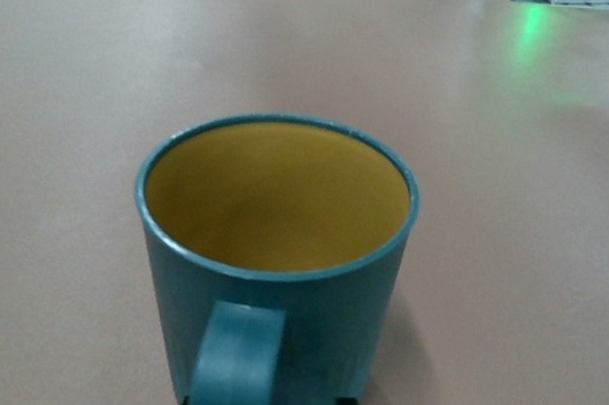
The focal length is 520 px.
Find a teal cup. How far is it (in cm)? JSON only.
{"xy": [279, 215], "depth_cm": 20.1}
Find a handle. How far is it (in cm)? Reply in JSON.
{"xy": [238, 356], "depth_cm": 11.2}
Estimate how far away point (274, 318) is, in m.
0.122
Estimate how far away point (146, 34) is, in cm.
49.6
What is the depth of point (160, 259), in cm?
13.3
